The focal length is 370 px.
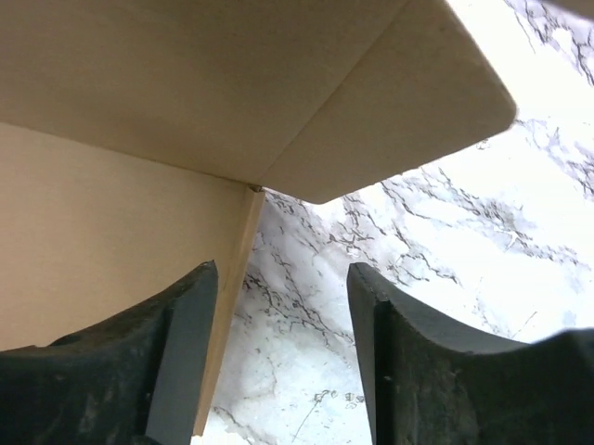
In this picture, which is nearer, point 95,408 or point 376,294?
point 95,408

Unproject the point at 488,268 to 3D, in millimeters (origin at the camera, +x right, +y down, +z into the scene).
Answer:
(114, 26, 217)

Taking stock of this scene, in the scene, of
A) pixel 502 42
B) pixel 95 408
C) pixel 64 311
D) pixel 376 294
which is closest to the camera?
pixel 95 408

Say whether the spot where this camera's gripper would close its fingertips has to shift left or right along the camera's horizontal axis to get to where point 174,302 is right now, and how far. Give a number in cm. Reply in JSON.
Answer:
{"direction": "left", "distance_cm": 2.7}

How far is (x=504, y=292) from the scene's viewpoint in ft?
0.716

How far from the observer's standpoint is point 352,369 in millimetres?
216

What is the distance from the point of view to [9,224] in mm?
184

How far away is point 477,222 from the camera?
0.708 feet

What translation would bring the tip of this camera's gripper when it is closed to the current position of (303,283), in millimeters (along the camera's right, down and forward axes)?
(10, 16, 64)

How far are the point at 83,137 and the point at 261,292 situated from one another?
120 millimetres

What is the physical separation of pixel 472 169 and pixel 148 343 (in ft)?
0.659

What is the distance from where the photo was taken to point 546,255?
21.8 centimetres

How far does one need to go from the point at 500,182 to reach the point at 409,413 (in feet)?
0.604

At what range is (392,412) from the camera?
0.086m

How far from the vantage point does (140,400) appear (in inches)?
2.93

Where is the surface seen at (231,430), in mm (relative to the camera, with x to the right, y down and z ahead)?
(-40, 122, 215)

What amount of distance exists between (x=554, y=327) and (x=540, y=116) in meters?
0.128

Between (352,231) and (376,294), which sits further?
(352,231)

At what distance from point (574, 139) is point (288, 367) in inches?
8.62

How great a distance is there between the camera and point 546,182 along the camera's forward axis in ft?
0.711

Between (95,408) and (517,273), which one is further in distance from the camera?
(517,273)

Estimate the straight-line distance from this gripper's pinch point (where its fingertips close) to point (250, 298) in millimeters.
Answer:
71

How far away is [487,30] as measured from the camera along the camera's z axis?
212 mm

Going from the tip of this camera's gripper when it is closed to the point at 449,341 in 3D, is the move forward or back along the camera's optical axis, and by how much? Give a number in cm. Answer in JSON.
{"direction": "back", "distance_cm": 7.9}

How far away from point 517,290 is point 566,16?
16.6 centimetres

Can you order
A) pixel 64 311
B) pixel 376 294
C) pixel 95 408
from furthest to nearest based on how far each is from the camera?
pixel 64 311
pixel 376 294
pixel 95 408

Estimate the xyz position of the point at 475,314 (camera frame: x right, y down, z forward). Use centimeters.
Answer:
(10.6, 5.4, 21.8)
